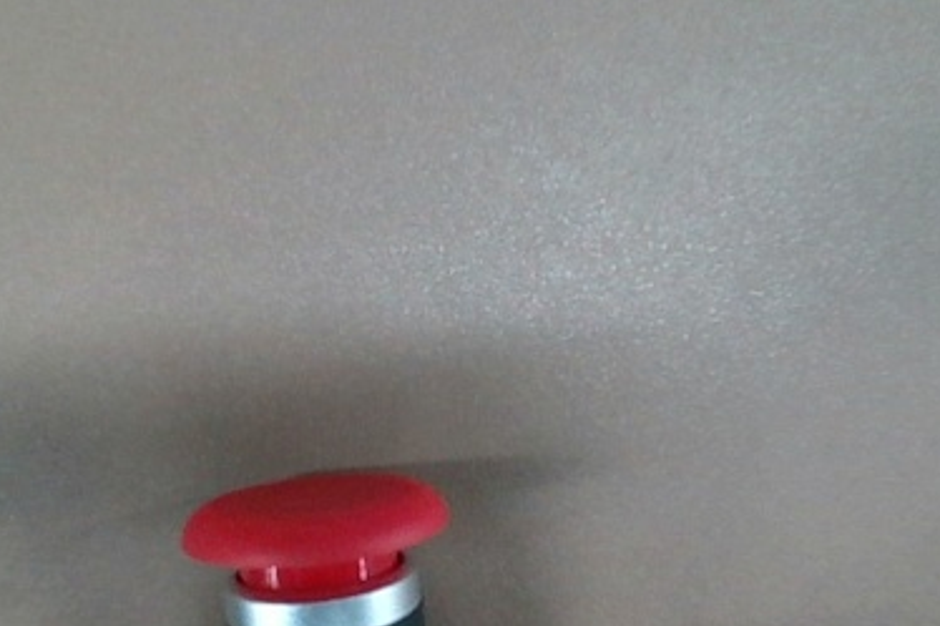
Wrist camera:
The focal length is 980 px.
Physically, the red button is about 1.5 in in length.
